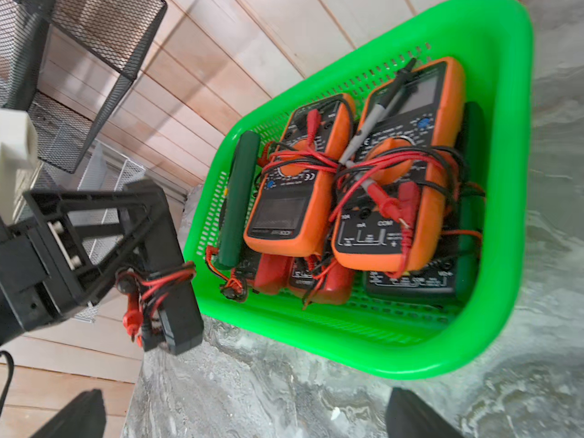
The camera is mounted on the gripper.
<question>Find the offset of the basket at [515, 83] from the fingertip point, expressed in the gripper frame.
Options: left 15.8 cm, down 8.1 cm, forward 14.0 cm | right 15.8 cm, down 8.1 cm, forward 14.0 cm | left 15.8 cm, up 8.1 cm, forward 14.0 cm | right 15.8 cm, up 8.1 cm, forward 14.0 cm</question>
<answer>right 15.8 cm, up 8.1 cm, forward 14.0 cm</answer>
